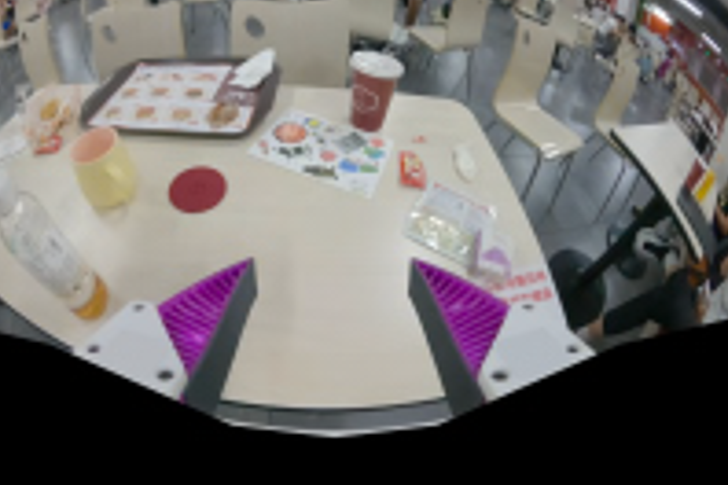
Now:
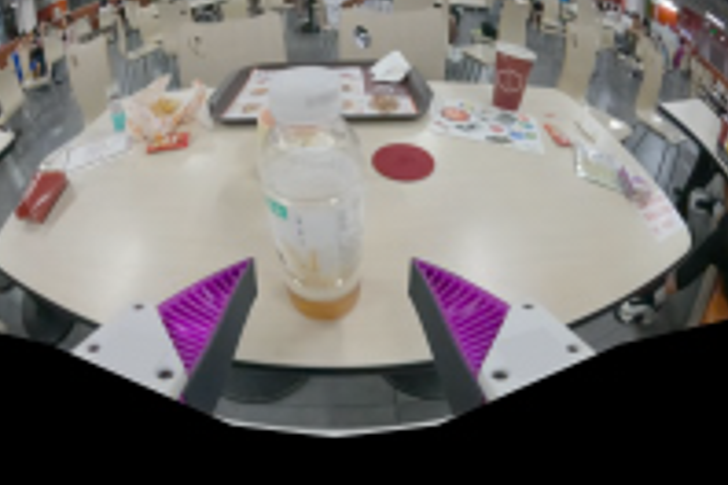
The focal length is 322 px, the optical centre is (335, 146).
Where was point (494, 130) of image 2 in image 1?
[323, 158]
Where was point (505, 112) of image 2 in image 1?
[358, 132]
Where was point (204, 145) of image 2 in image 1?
[69, 150]
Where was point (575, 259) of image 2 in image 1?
[316, 345]
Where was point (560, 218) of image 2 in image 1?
[329, 290]
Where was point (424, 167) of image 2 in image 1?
[213, 198]
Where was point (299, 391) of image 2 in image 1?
hidden
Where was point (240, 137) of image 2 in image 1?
hidden
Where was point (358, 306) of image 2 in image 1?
[103, 317]
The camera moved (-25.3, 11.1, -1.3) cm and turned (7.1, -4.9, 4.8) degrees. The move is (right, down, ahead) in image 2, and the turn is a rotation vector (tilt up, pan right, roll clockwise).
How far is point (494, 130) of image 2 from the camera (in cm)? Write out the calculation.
Match in image 1: (323, 158)
Lens distortion: too large to triangulate
Estimated depth ~ 52.3 cm
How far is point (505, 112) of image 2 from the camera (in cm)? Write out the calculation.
Match in image 1: (358, 132)
Lens distortion: too large to triangulate
Estimated depth ~ 58.4 cm
